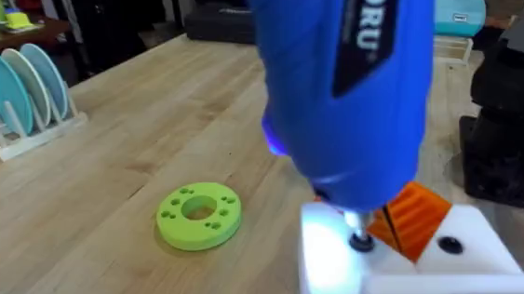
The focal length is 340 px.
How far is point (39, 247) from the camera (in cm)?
34.6
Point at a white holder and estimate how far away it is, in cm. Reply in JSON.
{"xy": [17, 146], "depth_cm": 46.9}
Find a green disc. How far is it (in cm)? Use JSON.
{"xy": [199, 213], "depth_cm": 37.9}
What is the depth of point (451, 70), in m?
0.75
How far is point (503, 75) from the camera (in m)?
0.39
